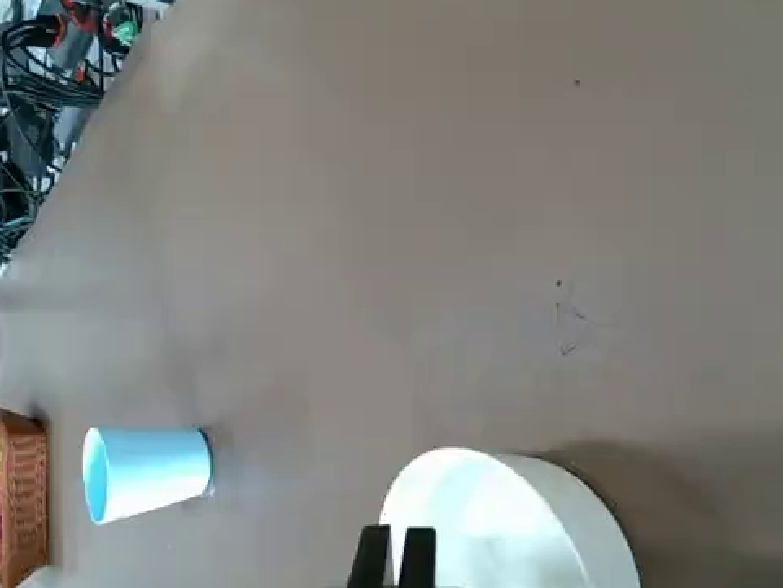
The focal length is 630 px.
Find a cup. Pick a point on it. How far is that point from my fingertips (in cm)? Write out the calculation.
Where the fingertips would meet: pixel (404, 554), depth ≈ 15.6 cm
Cup: pixel (137, 473), depth ≈ 47.9 cm
Ahead = object depth - fingertip depth = 47.9 - 15.6 = 32.3 cm
Right of the fingertips ≈ -22.2 cm
Down from the fingertips ≈ 5.2 cm
Distance = sqrt(ahead^2 + right^2 + down^2) = sqrt(32.3^2 + (-22.2)^2 + 5.2^2) = 39.5 cm
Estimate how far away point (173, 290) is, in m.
0.58
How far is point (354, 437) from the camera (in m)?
0.38
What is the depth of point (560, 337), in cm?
26.5
